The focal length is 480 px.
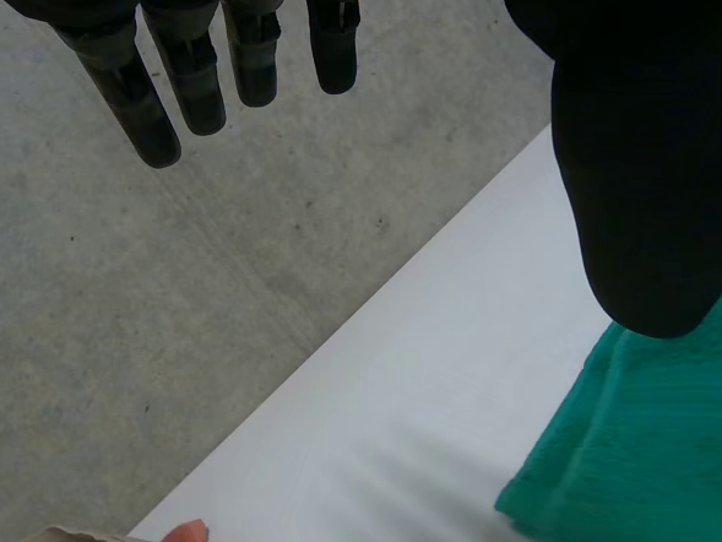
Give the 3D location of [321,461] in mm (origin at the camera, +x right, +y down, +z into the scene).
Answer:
(-34, 166, 414)

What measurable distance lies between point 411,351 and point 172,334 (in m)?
0.322

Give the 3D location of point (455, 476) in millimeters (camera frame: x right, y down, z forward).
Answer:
(59, 128, 299)

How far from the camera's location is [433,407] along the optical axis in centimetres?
37.6

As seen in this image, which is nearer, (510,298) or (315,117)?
(510,298)

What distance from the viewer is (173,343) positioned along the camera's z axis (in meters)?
0.614

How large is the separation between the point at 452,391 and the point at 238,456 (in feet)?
0.993

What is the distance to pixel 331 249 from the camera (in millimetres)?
717

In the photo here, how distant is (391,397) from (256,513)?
0.504 ft

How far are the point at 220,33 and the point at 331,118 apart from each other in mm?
192

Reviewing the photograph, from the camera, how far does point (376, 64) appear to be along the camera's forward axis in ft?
2.520

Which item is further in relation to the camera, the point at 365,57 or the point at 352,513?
the point at 365,57

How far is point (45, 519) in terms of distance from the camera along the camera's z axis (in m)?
0.543

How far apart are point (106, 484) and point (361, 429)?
0.367m

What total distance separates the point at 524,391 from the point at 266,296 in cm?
42.5

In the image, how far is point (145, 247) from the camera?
60.7cm

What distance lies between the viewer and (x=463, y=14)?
0.850m

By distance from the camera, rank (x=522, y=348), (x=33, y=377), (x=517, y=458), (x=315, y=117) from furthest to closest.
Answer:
(x=315, y=117), (x=33, y=377), (x=522, y=348), (x=517, y=458)

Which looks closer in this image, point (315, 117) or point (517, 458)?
point (517, 458)

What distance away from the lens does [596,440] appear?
0.829 ft

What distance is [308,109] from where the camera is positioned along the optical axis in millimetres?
713

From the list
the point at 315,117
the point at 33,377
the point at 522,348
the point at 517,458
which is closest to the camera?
the point at 517,458

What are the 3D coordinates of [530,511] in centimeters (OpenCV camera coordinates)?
(8.6, 12.3, 24.6)
